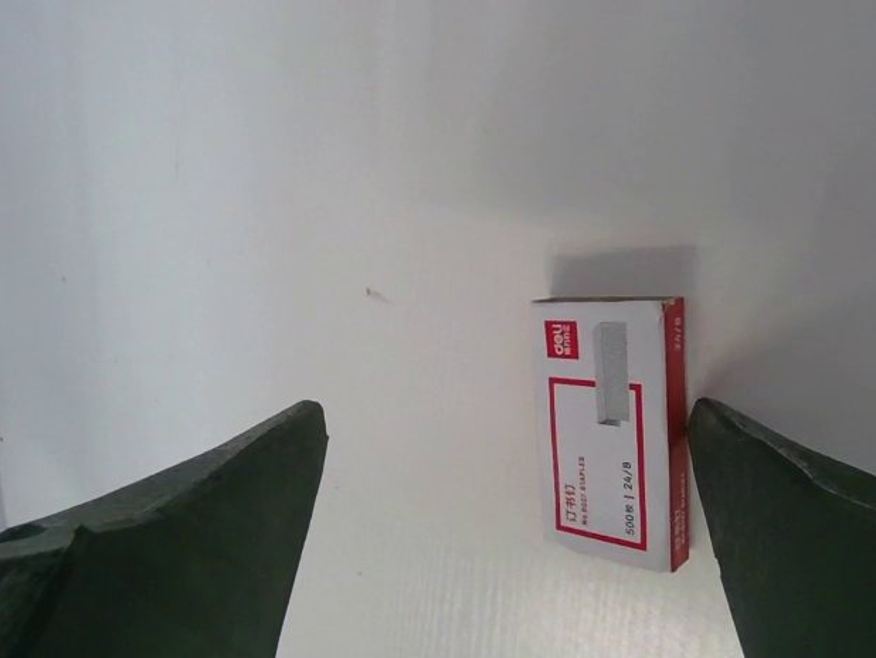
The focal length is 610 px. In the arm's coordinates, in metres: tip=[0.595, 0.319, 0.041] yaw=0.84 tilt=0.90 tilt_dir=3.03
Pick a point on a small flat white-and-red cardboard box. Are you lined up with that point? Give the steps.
Small flat white-and-red cardboard box: pixel (611, 426)
Going straight down, the gripper lands at: (545, 394)
Error right in the picture ≈ 0.020 m
Error up in the picture ≈ -0.005 m
Picture right, in the arm's axes = (cos(yaw), sin(yaw)) = (cos(0.84), sin(0.84)) = (0.667, 0.745)
Picture up, in the arm's axes = (-sin(yaw), cos(yaw)) = (-0.745, 0.667)
Move = error right · picture right + error up · picture up = 0.020 · (0.667, 0.745) + (-0.005) · (-0.745, 0.667) = (0.017, 0.012) m
Target = tip + move = (0.595, 0.319) + (0.017, 0.012) = (0.612, 0.331) m
Distance to move = √(0.017² + 0.012²) = 0.021 m
Lined up (within 0.02 m)? 0.021 ≥ 0.02, so no
